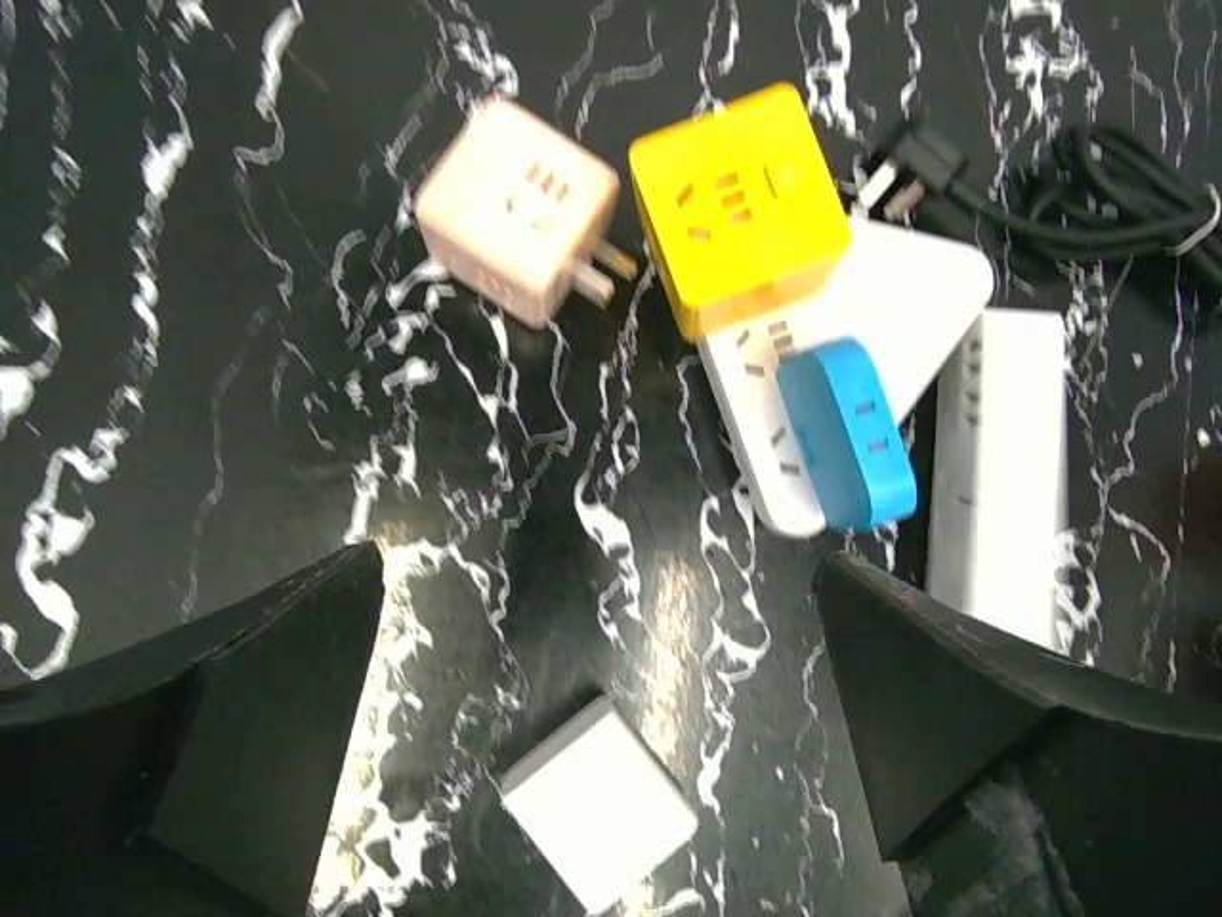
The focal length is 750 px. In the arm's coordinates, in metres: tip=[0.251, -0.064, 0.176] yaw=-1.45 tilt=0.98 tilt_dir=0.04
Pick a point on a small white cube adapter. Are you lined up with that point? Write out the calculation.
Small white cube adapter: pixel (592, 797)
Going straight down, the gripper lands at: (563, 554)
Offset right in the picture ≈ 0.010 m
Offset up in the picture ≈ -0.090 m
Picture right, in the arm's axes = (cos(yaw), sin(yaw)) = (cos(-1.45), sin(-1.45)) = (0.121, -0.993)
Picture up, in the arm's axes = (-sin(yaw), cos(yaw)) = (0.993, 0.121)
Move = offset right · picture right + offset up · picture up = 0.010 · (0.121, -0.993) + (-0.090) · (0.993, 0.121) = (-0.088, -0.021) m
Target = tip + move = (0.251, -0.064) + (-0.088, -0.021) = (0.163, -0.085) m
Distance to move = √((-0.088)² + (-0.021)²) = 0.090 m
Lined up (within 0.02 m)? 0.090 ≥ 0.02, so no
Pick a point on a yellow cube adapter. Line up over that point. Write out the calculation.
Yellow cube adapter: pixel (745, 220)
Going straight down, the gripper lands at: (563, 554)
Offset right in the picture ≈ 0.052 m
Offset up in the picture ≈ 0.107 m
Picture right, in the arm's axes = (cos(yaw), sin(yaw)) = (cos(-1.45), sin(-1.45)) = (0.121, -0.993)
Picture up, in the arm's axes = (-sin(yaw), cos(yaw)) = (0.993, 0.121)
Move = offset right · picture right + offset up · picture up = 0.052 · (0.121, -0.993) + 0.107 · (0.993, 0.121) = (0.113, -0.039) m
Target = tip + move = (0.251, -0.064) + (0.113, -0.039) = (0.364, -0.103) m
Distance to move = √(0.113² + (-0.039)²) = 0.120 m
Lined up to begin with (within 0.02 m)? 0.120 ≥ 0.02, so no
